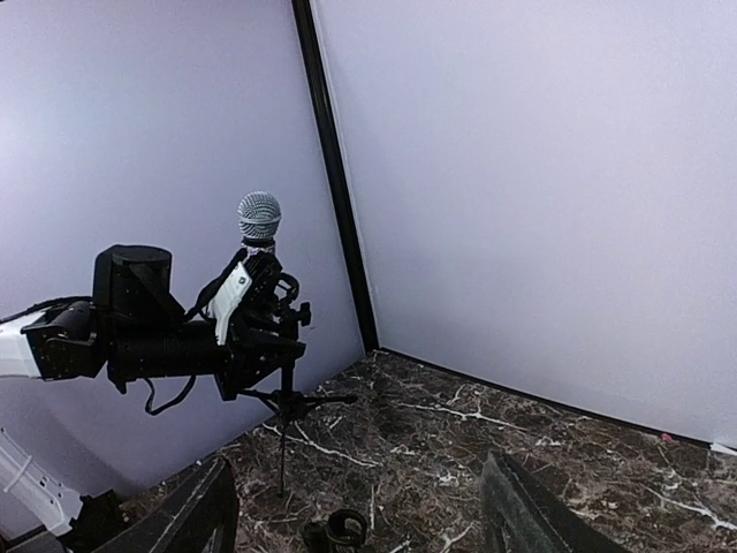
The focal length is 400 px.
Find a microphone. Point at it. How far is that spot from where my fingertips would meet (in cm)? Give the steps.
Where the fingertips would meet: pixel (359, 477), depth ≈ 9.4 cm
Microphone: pixel (259, 212), depth ≈ 41.1 cm
Ahead = object depth - fingertip depth = 41.1 - 9.4 = 31.7 cm
Right of the fingertips ≈ -10.6 cm
Down from the fingertips ≈ -12.1 cm
Total distance = √(ahead² + right² + down²) = √(31.7² + (-10.6)² + (-12.1)²) = 35.5 cm
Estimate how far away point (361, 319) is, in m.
1.011
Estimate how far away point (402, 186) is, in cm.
78.2
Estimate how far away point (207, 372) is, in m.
0.365
